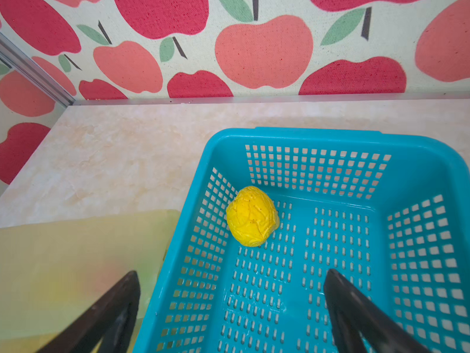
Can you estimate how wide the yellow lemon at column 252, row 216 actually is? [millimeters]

Looks like 61 mm.

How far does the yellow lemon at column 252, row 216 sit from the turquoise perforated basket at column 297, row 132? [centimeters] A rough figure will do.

11 cm

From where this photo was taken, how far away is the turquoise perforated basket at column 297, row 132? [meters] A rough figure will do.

It's about 0.24 m away.

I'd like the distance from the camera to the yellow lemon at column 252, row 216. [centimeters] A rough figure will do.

About 24 cm.

